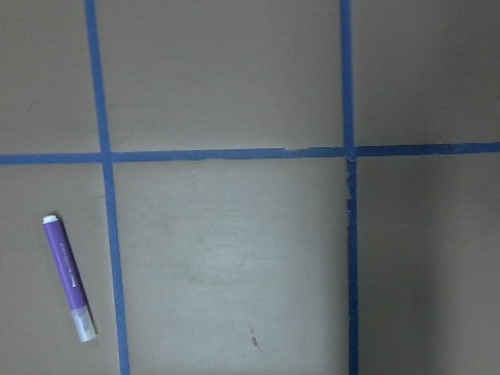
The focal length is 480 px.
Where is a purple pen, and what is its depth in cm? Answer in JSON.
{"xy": [55, 231], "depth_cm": 48.1}
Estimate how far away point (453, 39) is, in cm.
44.8
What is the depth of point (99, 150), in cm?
47.3
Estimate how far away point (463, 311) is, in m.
0.49
